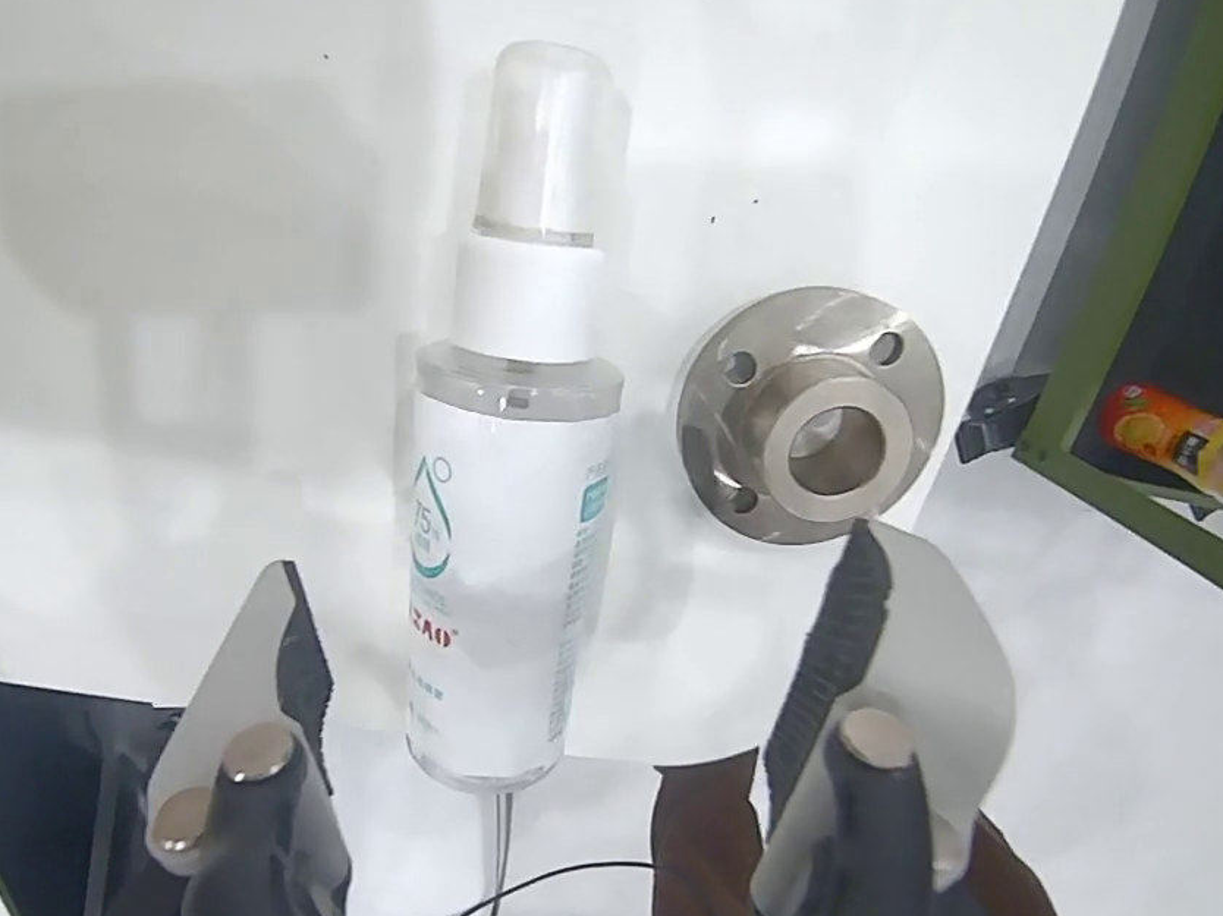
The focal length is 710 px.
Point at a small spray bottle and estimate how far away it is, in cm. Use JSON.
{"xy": [515, 405], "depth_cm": 12.1}
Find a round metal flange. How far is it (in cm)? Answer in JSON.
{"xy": [808, 411], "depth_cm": 13.0}
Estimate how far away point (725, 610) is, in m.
0.18
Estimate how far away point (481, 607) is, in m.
0.14
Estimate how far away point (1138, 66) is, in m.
0.60
